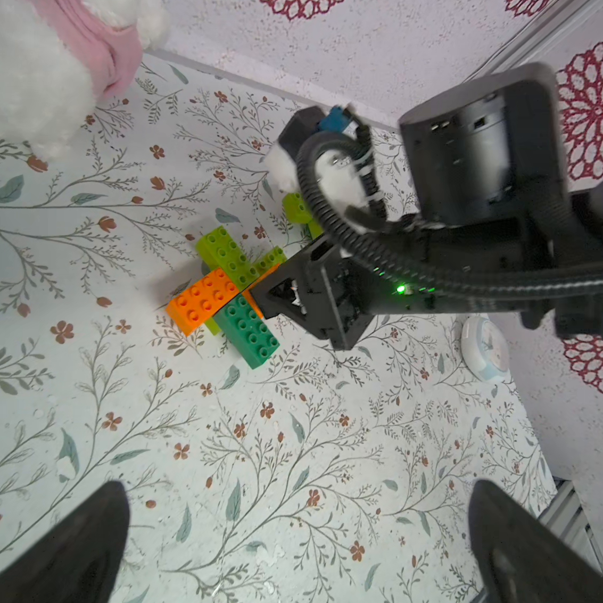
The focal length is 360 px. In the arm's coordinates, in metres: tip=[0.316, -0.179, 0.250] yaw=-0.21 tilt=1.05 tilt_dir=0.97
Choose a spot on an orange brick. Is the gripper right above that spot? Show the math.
Orange brick: pixel (203, 300)
Spot straight below the gripper: (127, 491)
Offset right in the image ~ 0.029 m
Offset up in the image ~ 0.148 m
Image right, in the arm's axes = (cos(yaw), sin(yaw)) = (cos(-0.21), sin(-0.21)) = (0.978, -0.208)
Image up, in the arm's axes = (-sin(yaw), cos(yaw)) = (0.208, 0.978)
Move = offset right * image right + offset up * image up = 0.029 * (0.978, -0.208) + 0.148 * (0.208, 0.978) = (0.059, 0.139) m
New position = tip + move = (0.316, -0.179) + (0.059, 0.139) = (0.375, -0.040) m
Length of the move = sqrt(0.059**2 + 0.139**2) = 0.151 m
Lined up (within 0.02 m)? 0.151 >= 0.02, so no
